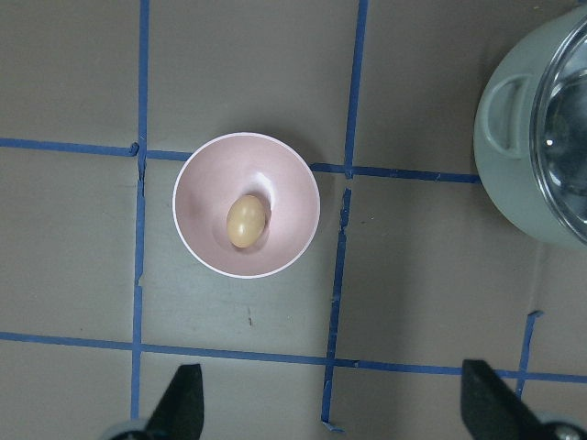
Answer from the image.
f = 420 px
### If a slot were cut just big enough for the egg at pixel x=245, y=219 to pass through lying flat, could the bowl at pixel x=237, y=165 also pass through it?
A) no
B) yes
A

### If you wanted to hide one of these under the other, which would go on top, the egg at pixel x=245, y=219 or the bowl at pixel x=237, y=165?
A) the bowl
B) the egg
A

